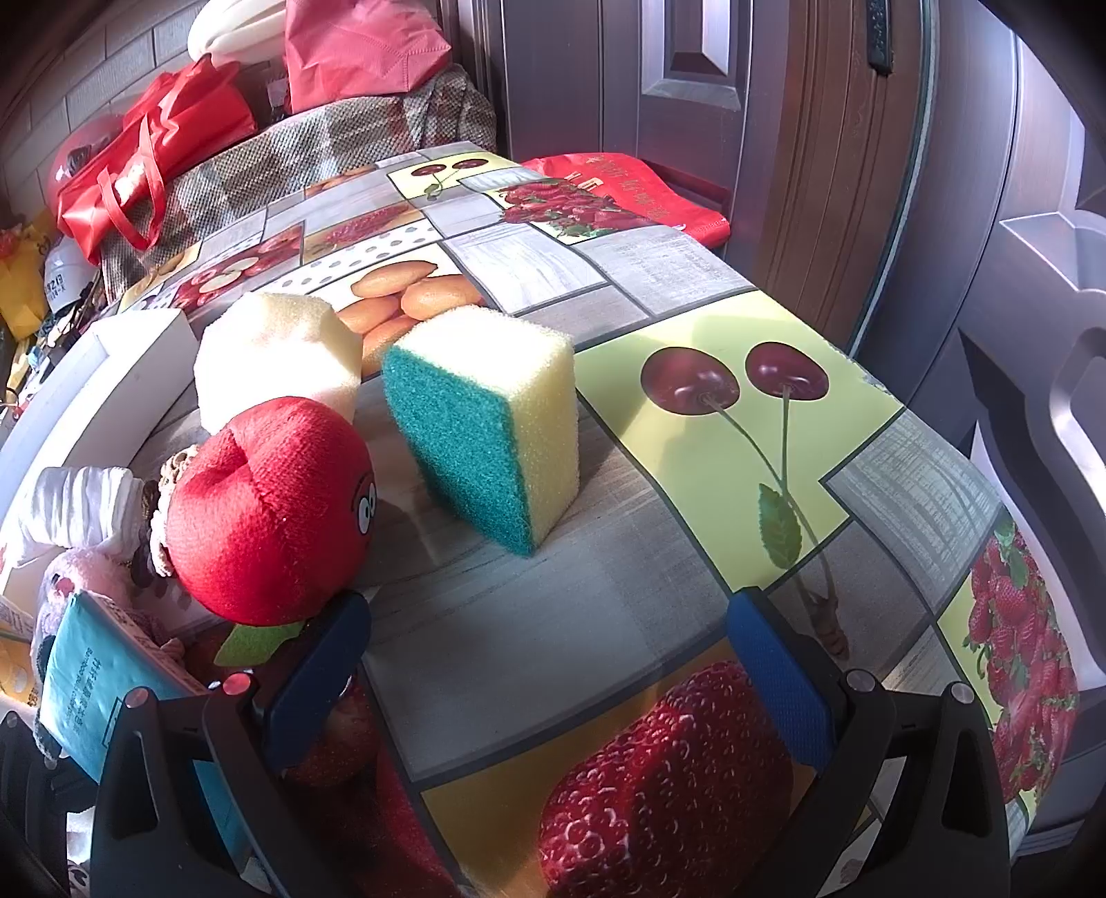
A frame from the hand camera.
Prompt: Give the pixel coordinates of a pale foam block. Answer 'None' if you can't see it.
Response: (276, 359)

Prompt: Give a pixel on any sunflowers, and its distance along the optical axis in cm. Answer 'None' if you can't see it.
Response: None

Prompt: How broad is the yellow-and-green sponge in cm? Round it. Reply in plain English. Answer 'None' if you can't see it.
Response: The yellow-and-green sponge is roughly 5 centimetres across.

